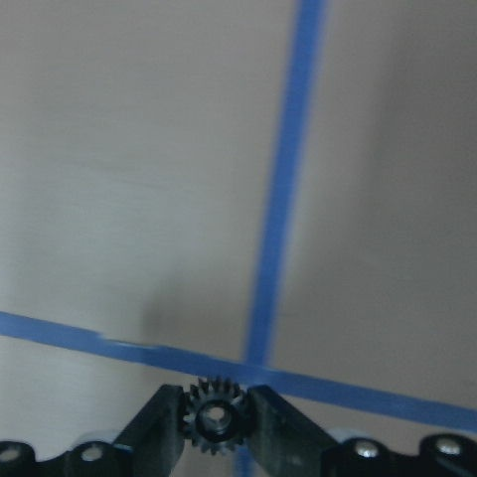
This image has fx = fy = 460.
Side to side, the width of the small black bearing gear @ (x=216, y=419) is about 1.9 centimeters.
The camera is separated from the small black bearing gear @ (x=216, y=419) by 13.7 centimeters.
